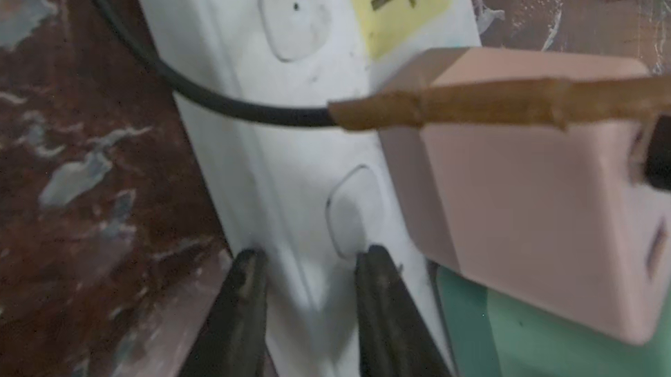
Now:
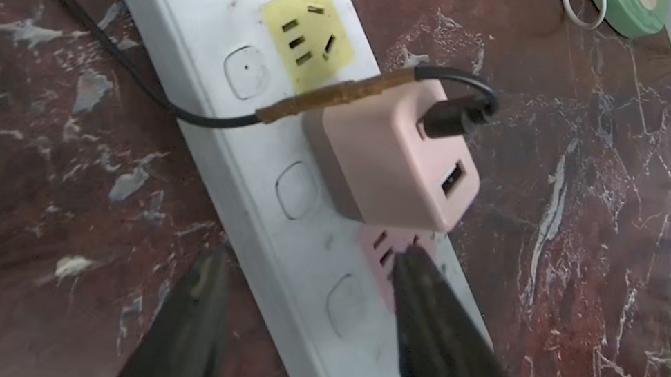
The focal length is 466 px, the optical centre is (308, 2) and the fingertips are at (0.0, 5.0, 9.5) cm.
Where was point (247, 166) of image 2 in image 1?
[285, 177]
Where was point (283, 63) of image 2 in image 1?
[353, 4]
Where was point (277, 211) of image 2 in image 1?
[323, 243]
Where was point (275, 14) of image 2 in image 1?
out of view
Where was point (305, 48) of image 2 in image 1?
out of view
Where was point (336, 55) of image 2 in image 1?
[426, 0]
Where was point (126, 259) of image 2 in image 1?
[65, 302]
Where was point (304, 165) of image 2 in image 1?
[370, 171]
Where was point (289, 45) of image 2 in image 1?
out of view
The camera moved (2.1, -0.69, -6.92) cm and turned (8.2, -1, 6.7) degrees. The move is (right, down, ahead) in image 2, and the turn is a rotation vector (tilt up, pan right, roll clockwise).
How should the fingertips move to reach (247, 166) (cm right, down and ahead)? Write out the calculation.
Match in image 1: (285, 177)
Lens distortion: small
With the camera's turn undone = (285, 177) rotated by (-8.2, 1, -6.7) degrees = (318, 259)
Disparity in y = 259 − 166 = 93 px
Pixels from centre = 259 − 2 = 257 px
Depth = (focal length × move down − pixels from centre × move ahead) / disparity = (466 × (-0.69) − 257 × (-6.92)) / 93 = (-321.54 − (-1778.44)) / 93 = 1456.9 / 93 = 15.7 cm
Right of the camera ≈ -2.1 cm
Down from the camera ≈ 5.2 cm
From the fingertips = (right, down, depth) − fingertips = (-2.1, 5.2, 15.7) − (0.0, 5.0, 9.5) = (-2.1, 0.2, 6.2) cm
Between the fingers? no
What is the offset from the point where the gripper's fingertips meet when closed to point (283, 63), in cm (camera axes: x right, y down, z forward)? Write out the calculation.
Match in image 1: (353, 4)
Lens distortion: small
With the camera's turn undone = (353, 4) rotated by (-8.2, 1, -6.7) degrees = (366, 65)
Disparity in x = 366 − 283 = 83 px
Pixels from centre = 366 − 308 = 58 px
Depth = (focal length × move right − pixels from centre × move ahead) / disparity = (466 × 2.1 − 58 × (-6.92)) / 83 = (978.6 − (-401.36)) / 83 = 1379.96 / 83 = 16.6 cm
Right of the camera ≈ -0.9 cm
Down from the camera ≈ 2.0 cm
From the fingertips = (right, down, depth) − fingertips = (-0.9, 2.0, 16.6) − (0.0, 5.0, 9.5) = (-0.9, -3.0, 7.1) cm
Between the fingers? no
